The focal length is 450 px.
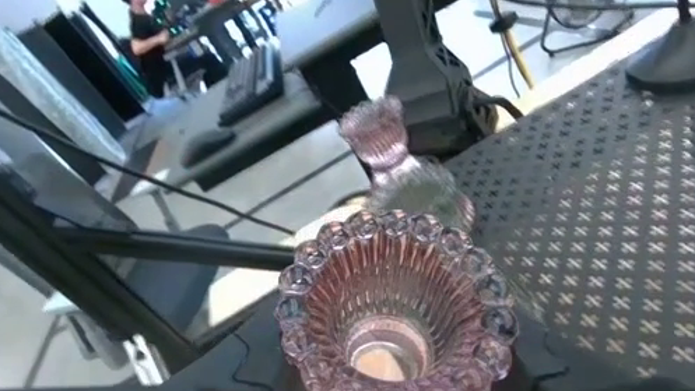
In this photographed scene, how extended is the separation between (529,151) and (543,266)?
0.347 ft

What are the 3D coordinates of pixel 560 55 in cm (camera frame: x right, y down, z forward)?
(109.5, -72.3, 239.1)

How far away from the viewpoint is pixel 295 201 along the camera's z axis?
2.54 metres

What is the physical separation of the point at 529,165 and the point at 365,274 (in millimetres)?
249

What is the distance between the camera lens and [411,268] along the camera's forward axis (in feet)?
0.28

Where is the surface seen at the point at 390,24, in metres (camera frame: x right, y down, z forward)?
(0.038, -0.150, 0.405)

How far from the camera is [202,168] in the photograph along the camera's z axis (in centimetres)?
84.9

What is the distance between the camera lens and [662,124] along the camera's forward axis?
276 millimetres

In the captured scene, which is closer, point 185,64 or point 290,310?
point 290,310

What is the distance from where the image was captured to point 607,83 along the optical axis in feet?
1.09

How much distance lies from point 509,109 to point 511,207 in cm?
18.5

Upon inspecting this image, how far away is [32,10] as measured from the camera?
4.80 metres

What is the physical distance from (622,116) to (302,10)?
94.6 centimetres

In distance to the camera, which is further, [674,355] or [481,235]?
[481,235]

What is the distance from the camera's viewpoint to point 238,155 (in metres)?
0.84

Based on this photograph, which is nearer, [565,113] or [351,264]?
[351,264]

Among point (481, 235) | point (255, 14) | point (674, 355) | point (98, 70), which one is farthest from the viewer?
point (98, 70)

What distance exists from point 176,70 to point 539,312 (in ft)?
13.81

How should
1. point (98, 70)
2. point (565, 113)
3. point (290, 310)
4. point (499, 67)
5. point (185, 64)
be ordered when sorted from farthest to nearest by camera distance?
point (98, 70) > point (185, 64) > point (499, 67) > point (565, 113) > point (290, 310)

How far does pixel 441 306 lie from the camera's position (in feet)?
0.27

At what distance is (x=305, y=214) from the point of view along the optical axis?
2.38 meters

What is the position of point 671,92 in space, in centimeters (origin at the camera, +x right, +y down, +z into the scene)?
(20.5, -6.5, 29.2)

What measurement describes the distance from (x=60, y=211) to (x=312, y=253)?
1.202ft
